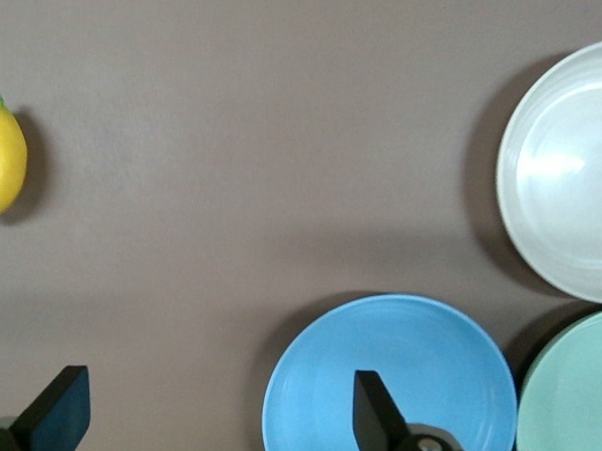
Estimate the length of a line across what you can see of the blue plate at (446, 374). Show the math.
Real span ≈ 19.2 cm
Edge pixels: (263, 410), (509, 369)
Apparent span = sqrt((509 - 263)^2 + (410 - 369)^2) = 249 px
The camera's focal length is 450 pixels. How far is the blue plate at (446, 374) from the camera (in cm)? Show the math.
Distance = focal length * real span / apparent span = 450 * 19.2 / 249 = 34.7 cm
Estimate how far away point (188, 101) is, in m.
0.348
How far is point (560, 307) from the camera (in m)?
0.365
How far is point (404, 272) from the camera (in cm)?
36.1
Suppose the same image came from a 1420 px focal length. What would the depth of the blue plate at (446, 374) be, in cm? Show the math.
Distance = focal length * real span / apparent span = 1420 * 19.2 / 249 = 109.5 cm
